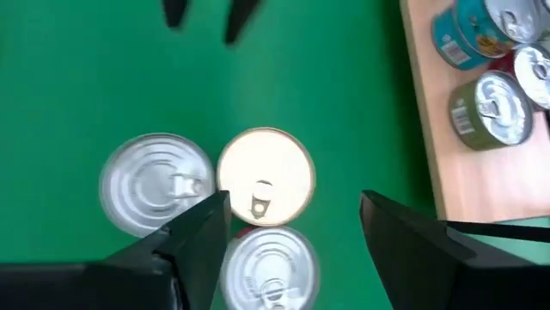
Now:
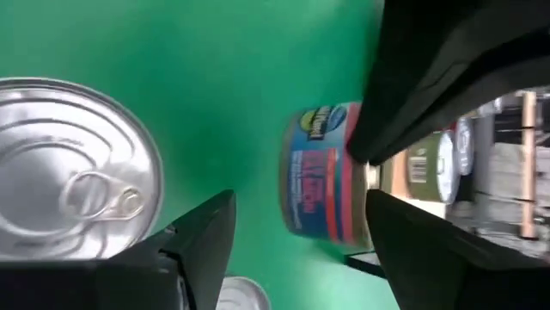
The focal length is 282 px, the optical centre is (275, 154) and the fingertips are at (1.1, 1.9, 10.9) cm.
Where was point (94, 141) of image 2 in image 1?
[174, 158]
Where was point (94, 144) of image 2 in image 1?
[174, 159]
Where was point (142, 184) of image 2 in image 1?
[201, 175]
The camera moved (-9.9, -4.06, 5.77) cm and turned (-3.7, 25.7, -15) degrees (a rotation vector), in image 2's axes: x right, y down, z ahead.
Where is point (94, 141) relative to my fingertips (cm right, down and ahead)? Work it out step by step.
In image 1: (174, 158)
Lens distortion: small
Corrected for the turn = (174, 158) rotated by (3.7, -25.7, 15) degrees = (-4, 82)
Disparity in x = -4 - 94 = -98 px
Pixels from centre = -4 - 275 = -279 px
Depth = (focal length × move right - pixels from centre × move ahead) / disparity = (282 × (-9.9) - (-279) × 5.77) / (-98) = (-2791.8 - (-1609.83)) / (-98) = -1181.97 / (-98) = 12.1 cm
Right of the camera = (x - centre x) × depth / focal length = (94 - 275) × 12.1 / 282 = -7.8 cm
Down from the camera = (y - centre y) × depth / focal length = (141 - 154) × 12.1 / 282 = -0.6 cm
From the fingertips = (right, down, depth) - fingertips = (-7.8, -0.6, 12.1) - (1.1, 1.9, 10.9) = (-8.9, -2.5, 1.2) cm
Between the fingers? no
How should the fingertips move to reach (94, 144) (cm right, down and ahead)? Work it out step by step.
In image 1: (174, 159)
Lens distortion: small
Corrected for the turn = (174, 159) rotated by (3.7, -25.7, 15) degrees = (-4, 83)
Disparity in x = -4 - 94 = -98 px
Pixels from centre = -4 - 275 = -279 px
Depth = (focal length × move right - pixels from centre × move ahead) / disparity = (282 × (-9.9) - (-279) × 5.77) / (-98) = (-2791.8 - (-1609.83)) / (-98) = -1181.97 / (-98) = 12.1 cm
Right of the camera = (x - centre x) × depth / focal length = (94 - 275) × 12.1 / 282 = -7.8 cm
Down from the camera = (y - centre y) × depth / focal length = (144 - 154) × 12.1 / 282 = -0.4 cm
From the fingertips = (right, down, depth) - fingertips = (-7.8, -0.4, 12.1) - (1.1, 1.9, 10.9) = (-8.9, -2.3, 1.2) cm
Between the fingers? no
